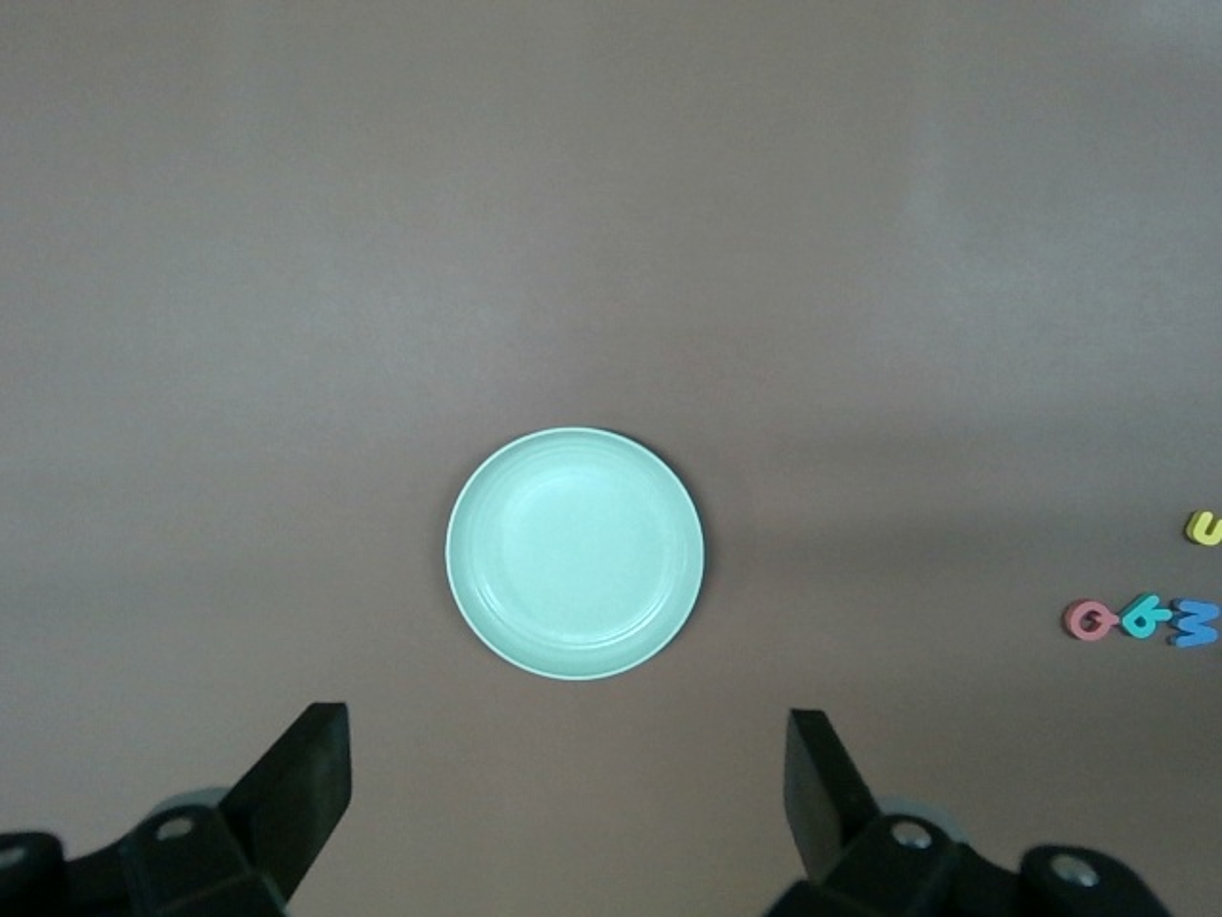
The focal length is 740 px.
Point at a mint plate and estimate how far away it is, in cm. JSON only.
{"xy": [573, 551], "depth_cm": 59.1}
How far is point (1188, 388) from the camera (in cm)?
57.1
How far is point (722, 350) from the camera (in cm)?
57.5
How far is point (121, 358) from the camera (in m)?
0.585
